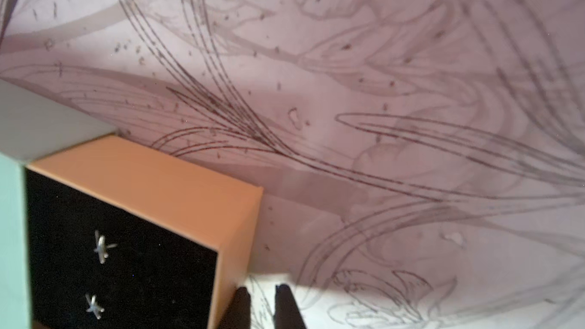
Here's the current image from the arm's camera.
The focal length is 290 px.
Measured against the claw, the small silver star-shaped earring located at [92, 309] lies left.
